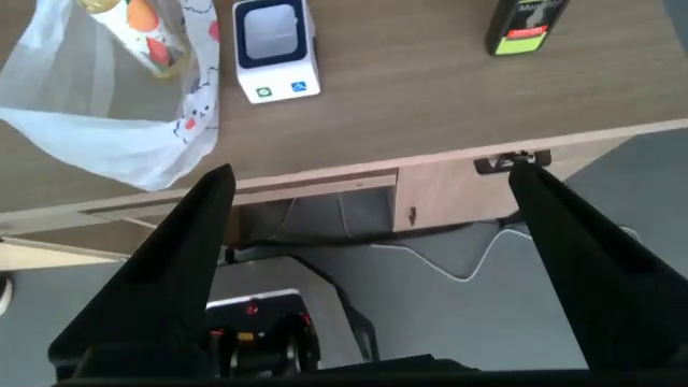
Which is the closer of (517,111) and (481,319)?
(517,111)

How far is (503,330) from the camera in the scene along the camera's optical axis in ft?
3.362

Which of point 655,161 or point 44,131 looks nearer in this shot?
point 44,131

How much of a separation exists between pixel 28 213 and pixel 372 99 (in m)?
0.477

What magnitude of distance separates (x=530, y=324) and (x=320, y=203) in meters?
0.720

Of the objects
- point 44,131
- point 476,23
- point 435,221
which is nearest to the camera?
point 44,131

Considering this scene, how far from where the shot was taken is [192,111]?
38.6 cm

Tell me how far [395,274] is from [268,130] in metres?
0.771

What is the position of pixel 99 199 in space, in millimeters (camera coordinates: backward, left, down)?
(-444, 312, 9)

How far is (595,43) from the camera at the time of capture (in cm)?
43.5

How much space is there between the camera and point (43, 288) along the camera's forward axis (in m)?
1.207

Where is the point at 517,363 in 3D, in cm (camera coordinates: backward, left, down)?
(-100.4, -49.4, 49.3)

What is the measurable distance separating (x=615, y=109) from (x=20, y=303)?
170.4 centimetres

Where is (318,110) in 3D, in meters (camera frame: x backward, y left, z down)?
(-0.449, 0.033, -0.104)

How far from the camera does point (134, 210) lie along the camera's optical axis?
1.846 ft

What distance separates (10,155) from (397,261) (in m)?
0.924

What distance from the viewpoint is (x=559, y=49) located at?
17.20 inches

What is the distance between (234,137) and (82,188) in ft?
0.689

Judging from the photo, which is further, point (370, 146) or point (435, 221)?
point (435, 221)

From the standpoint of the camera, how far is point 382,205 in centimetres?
112.0

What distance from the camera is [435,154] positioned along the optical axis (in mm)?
417

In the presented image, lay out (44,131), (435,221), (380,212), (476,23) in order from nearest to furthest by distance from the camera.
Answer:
(44,131)
(476,23)
(435,221)
(380,212)

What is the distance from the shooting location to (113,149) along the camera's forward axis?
1.257 ft
